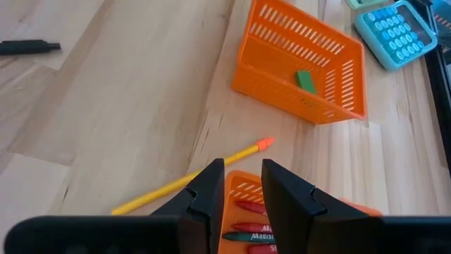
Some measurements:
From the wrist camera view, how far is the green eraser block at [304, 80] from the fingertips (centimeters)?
The fingertips are 22.5 centimeters from the green eraser block at [304, 80].
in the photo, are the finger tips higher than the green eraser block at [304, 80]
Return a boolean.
False.
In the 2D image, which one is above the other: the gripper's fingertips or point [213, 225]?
In the 2D image, the gripper's fingertips are above point [213, 225].
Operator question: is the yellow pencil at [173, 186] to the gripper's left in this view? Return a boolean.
true
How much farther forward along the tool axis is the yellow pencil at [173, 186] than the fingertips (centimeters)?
7.5 centimeters more.
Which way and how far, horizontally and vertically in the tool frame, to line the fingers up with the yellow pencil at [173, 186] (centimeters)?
The sideways and vertical offset from the gripper's axis to the yellow pencil at [173, 186] is 5.6 centimeters left and 6.2 centimeters down.
